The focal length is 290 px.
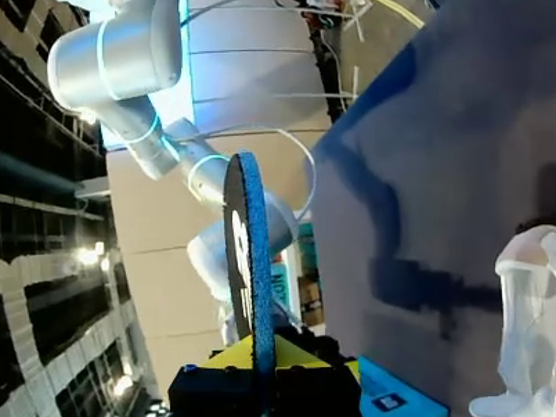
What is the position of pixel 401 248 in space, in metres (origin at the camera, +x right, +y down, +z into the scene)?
(0.242, 0.076, 0.531)

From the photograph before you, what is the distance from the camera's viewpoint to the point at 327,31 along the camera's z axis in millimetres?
2327

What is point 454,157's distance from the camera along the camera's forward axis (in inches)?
14.67

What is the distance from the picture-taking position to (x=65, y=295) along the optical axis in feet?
16.740

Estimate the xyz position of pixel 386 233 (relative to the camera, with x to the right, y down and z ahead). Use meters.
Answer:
(0.227, 0.050, 0.581)

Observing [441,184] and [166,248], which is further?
[166,248]

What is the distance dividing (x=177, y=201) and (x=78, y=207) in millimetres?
5641

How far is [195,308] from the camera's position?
2165mm

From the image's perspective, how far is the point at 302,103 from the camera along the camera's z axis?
233.8 centimetres

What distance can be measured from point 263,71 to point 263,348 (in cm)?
250.0

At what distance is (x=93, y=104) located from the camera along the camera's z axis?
1.063ft

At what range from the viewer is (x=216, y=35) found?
2.193 m

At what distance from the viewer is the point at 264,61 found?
7.501 feet

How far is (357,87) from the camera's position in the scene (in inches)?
79.77

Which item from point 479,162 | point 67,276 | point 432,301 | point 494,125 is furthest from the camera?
point 67,276

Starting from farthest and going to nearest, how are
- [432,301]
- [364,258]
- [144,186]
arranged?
[144,186] → [364,258] → [432,301]

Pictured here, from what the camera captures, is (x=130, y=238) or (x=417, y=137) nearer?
(x=417, y=137)

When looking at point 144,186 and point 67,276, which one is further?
point 67,276

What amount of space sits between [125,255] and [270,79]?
1834 millimetres

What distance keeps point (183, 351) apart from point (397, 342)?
7.078 feet

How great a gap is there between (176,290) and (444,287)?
2.077 meters

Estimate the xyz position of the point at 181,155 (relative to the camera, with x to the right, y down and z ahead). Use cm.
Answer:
(-20.1, -11.2, 58.7)

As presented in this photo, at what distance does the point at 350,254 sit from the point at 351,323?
207 mm
